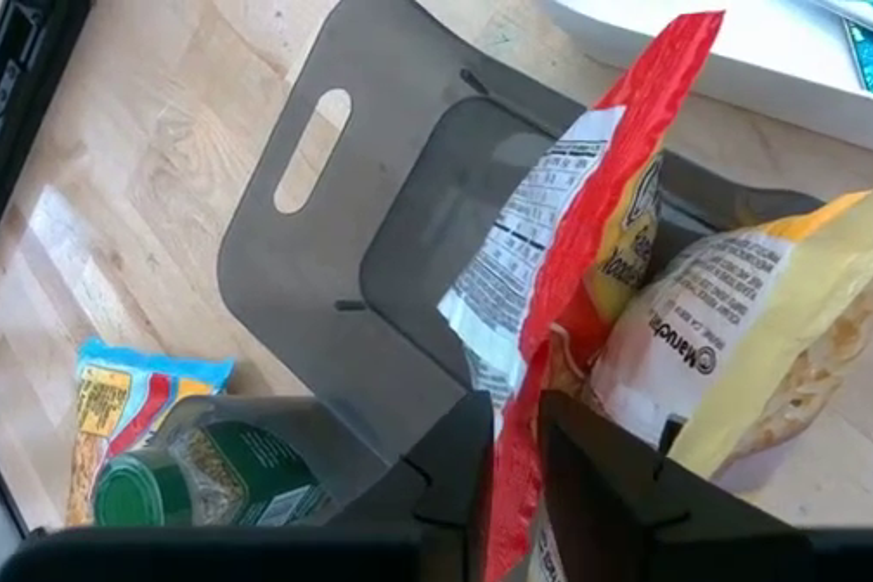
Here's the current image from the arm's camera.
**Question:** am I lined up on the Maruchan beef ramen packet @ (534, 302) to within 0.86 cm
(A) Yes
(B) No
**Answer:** B

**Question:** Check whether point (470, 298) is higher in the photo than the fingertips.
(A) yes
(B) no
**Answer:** A

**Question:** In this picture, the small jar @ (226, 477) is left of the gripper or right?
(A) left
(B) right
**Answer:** A

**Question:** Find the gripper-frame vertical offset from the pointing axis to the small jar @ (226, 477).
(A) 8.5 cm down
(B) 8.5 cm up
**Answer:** A

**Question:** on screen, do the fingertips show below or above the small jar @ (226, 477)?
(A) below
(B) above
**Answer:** B

